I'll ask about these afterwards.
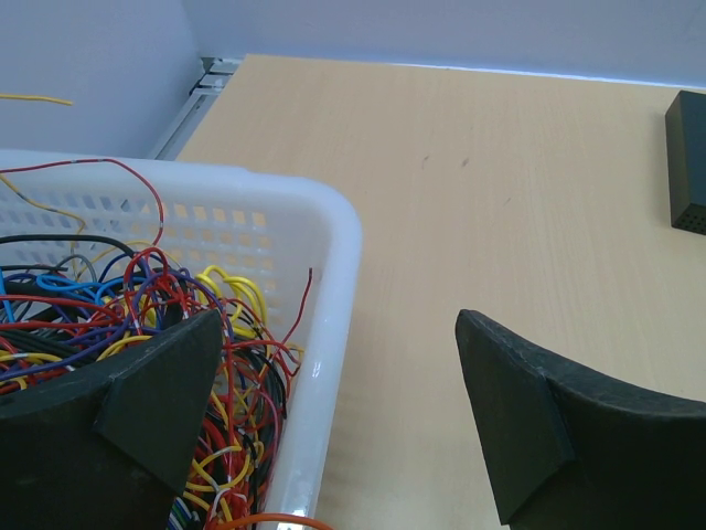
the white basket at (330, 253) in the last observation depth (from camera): 0.177 metres
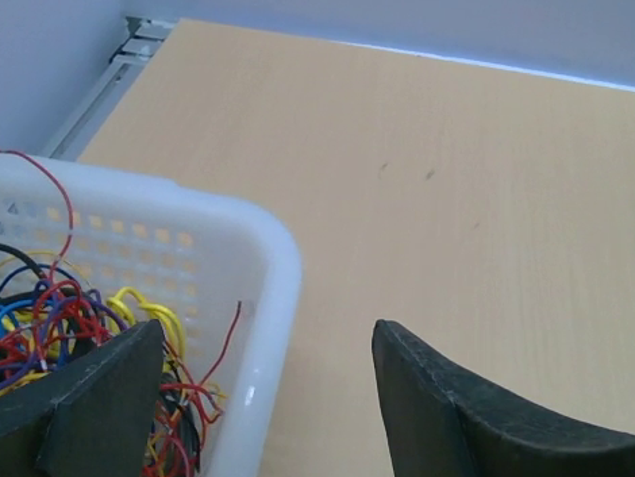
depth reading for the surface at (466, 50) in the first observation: 0.452 metres
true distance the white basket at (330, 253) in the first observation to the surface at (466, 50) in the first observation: 0.378 metres
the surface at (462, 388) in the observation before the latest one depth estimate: 0.246 metres
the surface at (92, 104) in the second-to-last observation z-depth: 0.357 metres
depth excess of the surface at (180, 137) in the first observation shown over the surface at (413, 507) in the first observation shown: 0.212 metres
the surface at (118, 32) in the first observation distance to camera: 0.376 metres
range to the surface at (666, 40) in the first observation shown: 0.411 metres
